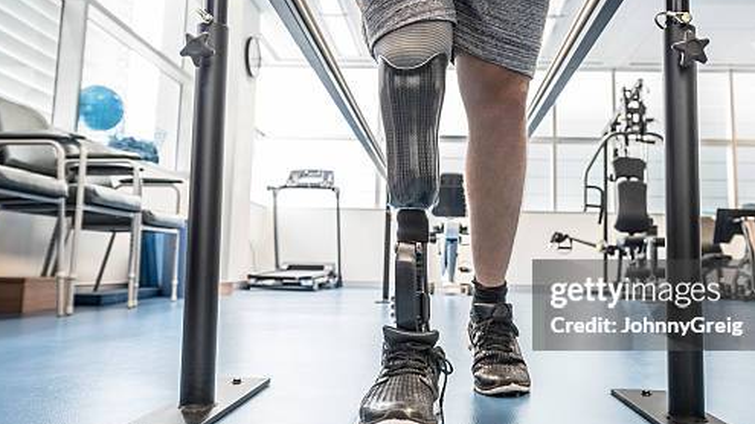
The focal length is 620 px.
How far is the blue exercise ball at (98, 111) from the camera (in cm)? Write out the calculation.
Edges: (101, 85), (101, 131)
Physical size ≈ 27.1 cm
Size in pixels = 131 - 85 = 46 px
Distance = focal length × physical size / size in pixels = 620 × 27.1 / 46 = 365.3 cm
